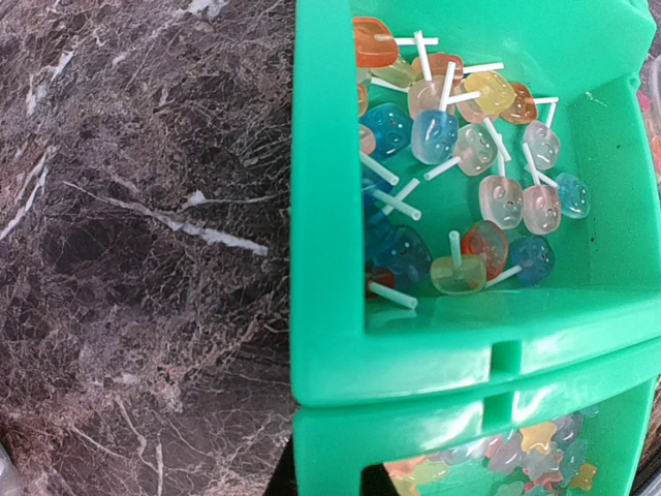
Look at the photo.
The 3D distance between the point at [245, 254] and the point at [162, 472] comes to 13.6 cm.
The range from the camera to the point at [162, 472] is 15.9 cm.
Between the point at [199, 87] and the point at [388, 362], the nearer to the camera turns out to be the point at [388, 362].
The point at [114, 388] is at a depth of 15.6 cm.
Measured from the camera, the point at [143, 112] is 15.2 cm away.
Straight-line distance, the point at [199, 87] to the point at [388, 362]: 15.7 cm.
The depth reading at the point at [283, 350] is 16.2 cm.
